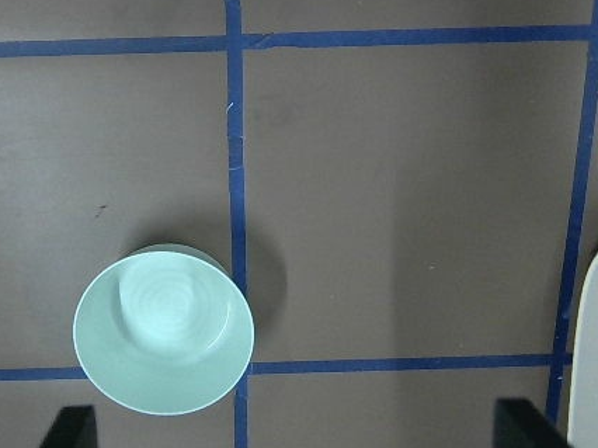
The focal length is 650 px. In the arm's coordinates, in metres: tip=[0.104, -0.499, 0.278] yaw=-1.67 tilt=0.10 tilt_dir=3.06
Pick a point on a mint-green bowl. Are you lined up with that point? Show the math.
Mint-green bowl: at (163, 334)
Going straight down, the gripper lands at: (260, 176)
Offset right in the picture ≈ -0.072 m
Offset up in the picture ≈ -0.118 m
Picture right, in the arm's axes = (cos(yaw), sin(yaw)) = (cos(-1.67), sin(-1.67)) = (-0.099, -0.995)
Picture up, in the arm's axes = (-sin(yaw), cos(yaw)) = (0.995, -0.099)
Move = offset right * picture right + offset up * picture up = -0.072 * (-0.099, -0.995) + (-0.118) * (0.995, -0.099) = (-0.110, 0.083) m
Goal = tip + move = (0.104, -0.499) + (-0.110, 0.083) = (-0.006, -0.416) m
Length of the move = sqrt((-0.110)^2 + 0.083^2) = 0.138 m
Lined up (within 0.02 m)? 0.138 >= 0.02, so no
